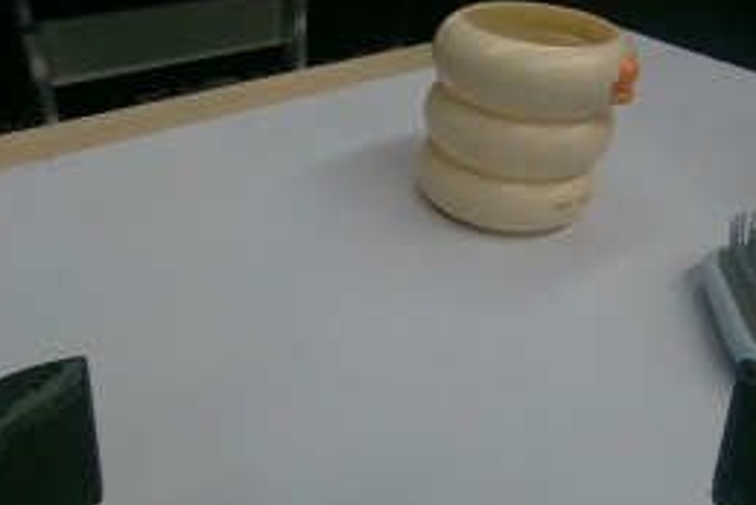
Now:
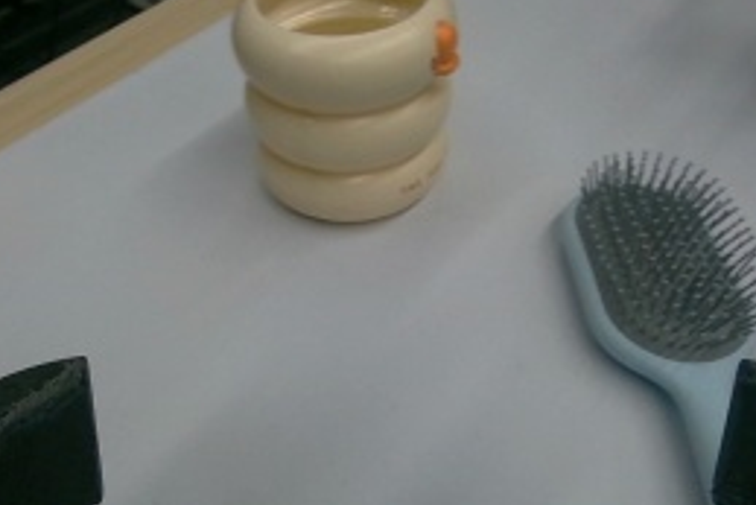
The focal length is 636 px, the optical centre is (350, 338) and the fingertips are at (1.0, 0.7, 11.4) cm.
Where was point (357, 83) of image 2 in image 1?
[542, 89]
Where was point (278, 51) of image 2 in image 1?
[477, 51]
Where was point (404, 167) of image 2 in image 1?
[558, 187]
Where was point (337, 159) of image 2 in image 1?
[502, 161]
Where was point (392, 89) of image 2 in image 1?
[571, 103]
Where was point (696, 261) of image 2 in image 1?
out of view
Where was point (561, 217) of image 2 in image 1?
[703, 262]
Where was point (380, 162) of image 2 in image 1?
[541, 174]
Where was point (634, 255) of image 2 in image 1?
out of view
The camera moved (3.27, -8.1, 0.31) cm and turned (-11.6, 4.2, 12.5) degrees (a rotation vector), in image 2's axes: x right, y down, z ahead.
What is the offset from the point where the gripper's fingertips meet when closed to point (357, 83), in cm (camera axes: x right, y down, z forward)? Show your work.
In image 1: (542, 89)
Lens distortion: small
Corrected for the turn = (542, 89) rotated by (11.6, -4.2, -12.5) degrees = (433, -104)
Parallax in y = -104 - 83 = -187 px
Pixels from centre = -104 - 338 = -442 px
Depth = (focal length * move down - pixels from centre * move ahead) / parallax = (636 * (-8.1) - (-442) * 0.31) / (-187) = (-5151.6 - (-137.02)) / (-187) = -5014.58 / (-187) = 26.8 cm
Right of the camera = (x - centre x) * depth / focal length = (357 - 350) * 26.8 / 636 = 0.3 cm
Down from the camera = (y - centre y) * depth / focal length = (83 - 338) * 26.8 / 636 = -10.7 cm
Offset = (right, down, depth) - fingertips = (0.3, -10.7, 26.8) - (1.0, 0.7, 11.4) = (-0.7, -11.4, 15.4) cm
Between the fingers? no
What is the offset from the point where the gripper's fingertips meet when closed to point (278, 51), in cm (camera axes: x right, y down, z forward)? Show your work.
In image 1: (477, 51)
Lens distortion: small
Corrected for the turn = (477, 51) rotated by (11.6, -4.2, -12.5) degrees = (355, -137)
Parallax in y = -137 - 51 = -188 px
Pixels from centre = -137 - 338 = -475 px
Depth = (focal length * move down - pixels from centre * move ahead) / parallax = (636 * (-8.1) - (-475) * 0.31) / (-188) = (-5151.6 - (-147.25)) / (-188) = -5004.35 / (-188) = 26.6 cm
Right of the camera = (x - centre x) * depth / focal length = (278 - 350) * 26.6 / 636 = -3.0 cm
Down from the camera = (y - centre y) * depth / focal length = (51 - 338) * 26.6 / 636 = -12.0 cm
Offset = (right, down, depth) - fingertips = (-3.0, -12.0, 26.6) - (1.0, 0.7, 11.4) = (-4.0, -12.7, 15.2) cm
Between the fingers? no
